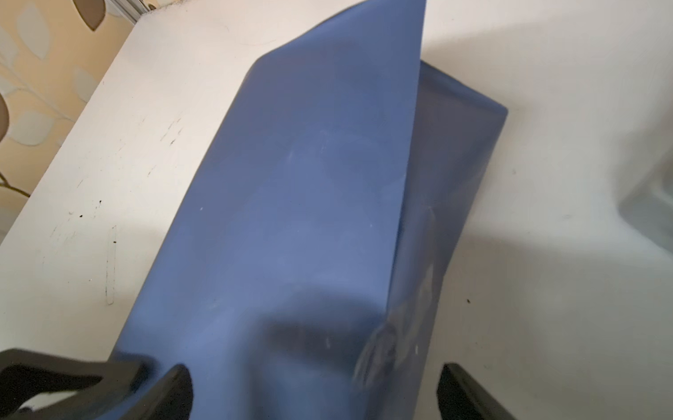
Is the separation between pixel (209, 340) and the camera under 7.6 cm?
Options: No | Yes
No
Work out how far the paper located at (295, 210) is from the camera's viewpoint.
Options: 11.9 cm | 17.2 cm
11.9 cm
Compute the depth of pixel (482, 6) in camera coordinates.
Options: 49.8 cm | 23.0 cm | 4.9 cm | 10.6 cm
23.0 cm
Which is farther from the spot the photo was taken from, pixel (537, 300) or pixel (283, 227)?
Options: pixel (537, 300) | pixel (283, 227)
pixel (537, 300)
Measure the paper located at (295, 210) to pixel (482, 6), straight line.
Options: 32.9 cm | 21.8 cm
21.8 cm
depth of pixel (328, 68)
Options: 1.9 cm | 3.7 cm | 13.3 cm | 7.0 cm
13.3 cm
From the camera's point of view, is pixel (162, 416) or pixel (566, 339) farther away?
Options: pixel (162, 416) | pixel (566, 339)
pixel (566, 339)
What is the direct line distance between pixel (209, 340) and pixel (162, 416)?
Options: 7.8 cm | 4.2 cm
4.2 cm
